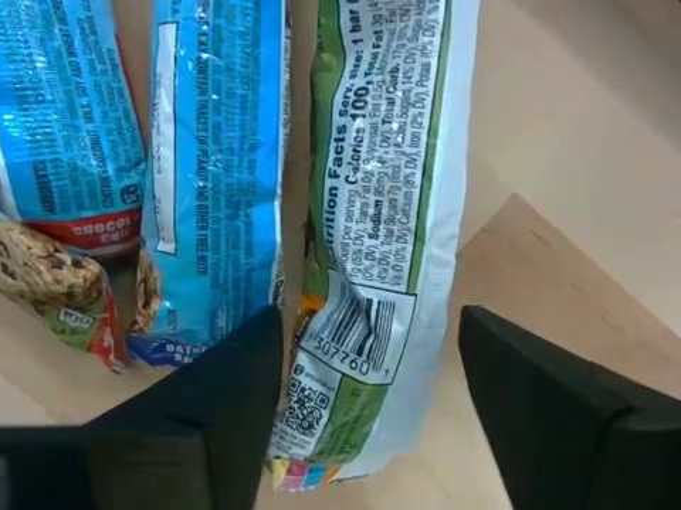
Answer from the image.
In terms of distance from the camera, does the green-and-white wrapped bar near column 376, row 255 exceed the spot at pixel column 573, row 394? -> yes
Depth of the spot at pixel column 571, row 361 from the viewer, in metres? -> 0.077 metres
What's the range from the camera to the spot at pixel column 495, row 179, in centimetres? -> 10.9 centimetres
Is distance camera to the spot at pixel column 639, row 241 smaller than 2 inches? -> no
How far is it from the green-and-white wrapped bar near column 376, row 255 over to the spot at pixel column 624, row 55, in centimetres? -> 7.2 centimetres
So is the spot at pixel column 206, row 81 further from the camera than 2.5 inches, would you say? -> yes
